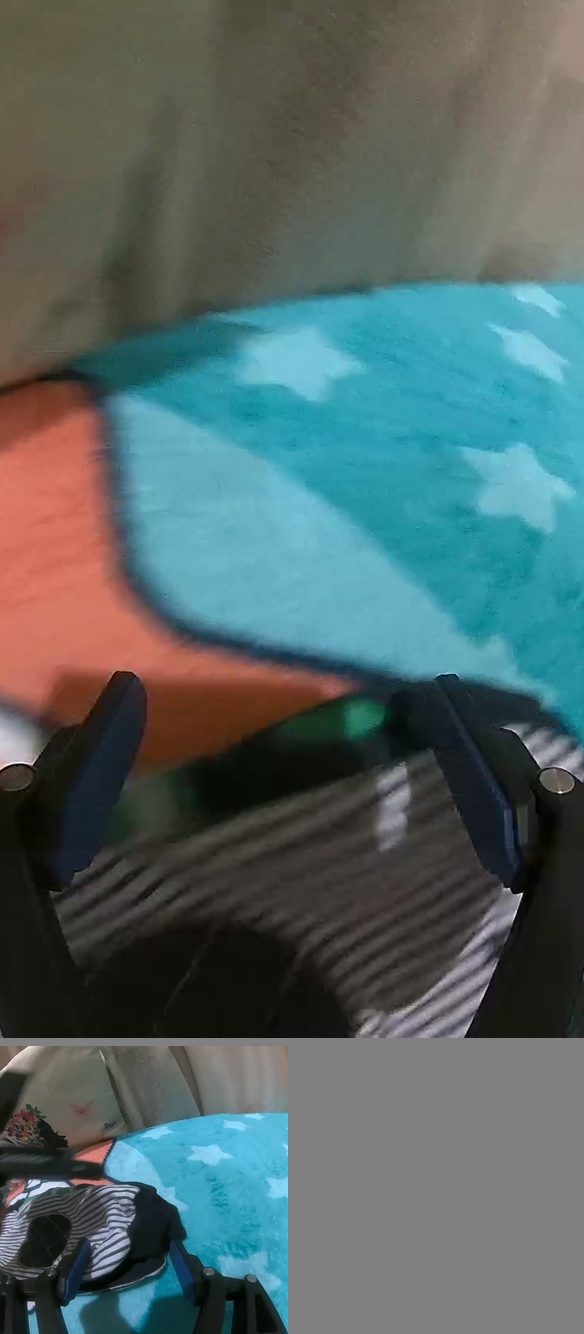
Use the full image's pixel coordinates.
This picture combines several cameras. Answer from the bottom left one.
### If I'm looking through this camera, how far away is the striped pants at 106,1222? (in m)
0.153 m

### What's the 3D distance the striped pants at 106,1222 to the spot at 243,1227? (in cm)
13.4 cm

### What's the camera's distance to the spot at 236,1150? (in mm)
192 mm

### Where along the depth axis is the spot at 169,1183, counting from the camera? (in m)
0.189 m

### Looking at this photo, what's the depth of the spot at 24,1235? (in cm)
18.3 cm

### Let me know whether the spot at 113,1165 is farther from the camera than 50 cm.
No

